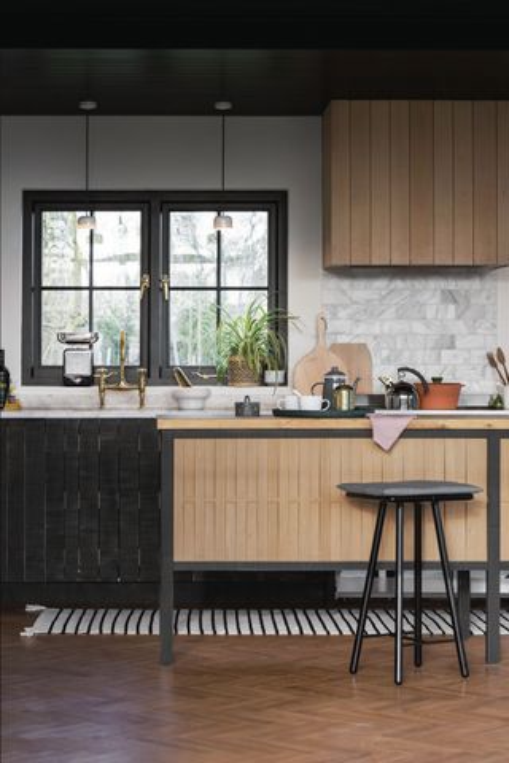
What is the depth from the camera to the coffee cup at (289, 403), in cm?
574.6
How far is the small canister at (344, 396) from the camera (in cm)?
580.9
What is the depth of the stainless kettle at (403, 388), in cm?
725.8
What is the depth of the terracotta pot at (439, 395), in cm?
737.9
